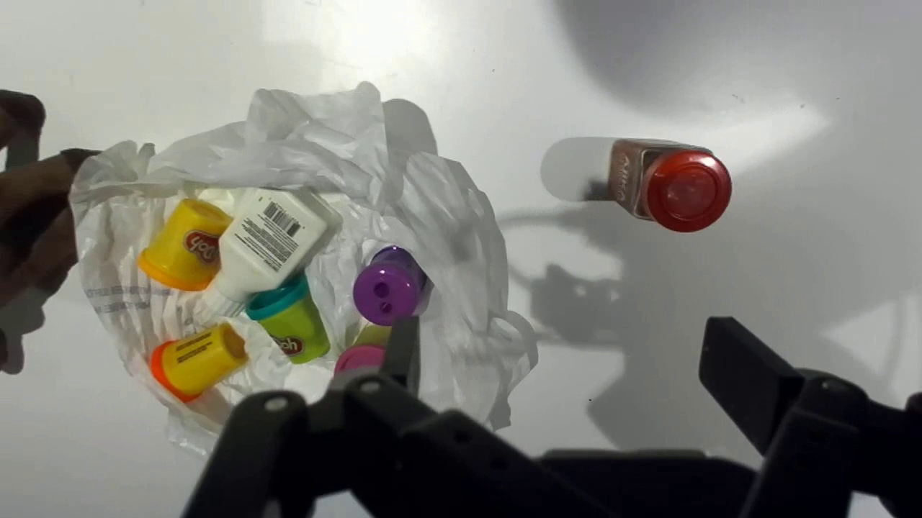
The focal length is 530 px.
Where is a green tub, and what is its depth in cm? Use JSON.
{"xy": [307, 331], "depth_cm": 40.0}
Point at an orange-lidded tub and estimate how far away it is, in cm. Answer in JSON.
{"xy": [205, 359], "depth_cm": 40.5}
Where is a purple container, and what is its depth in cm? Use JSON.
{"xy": [386, 289], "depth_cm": 36.5}
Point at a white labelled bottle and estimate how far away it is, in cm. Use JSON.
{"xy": [271, 229], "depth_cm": 37.6}
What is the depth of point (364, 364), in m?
0.386
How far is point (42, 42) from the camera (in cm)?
38.6
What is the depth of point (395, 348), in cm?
13.4
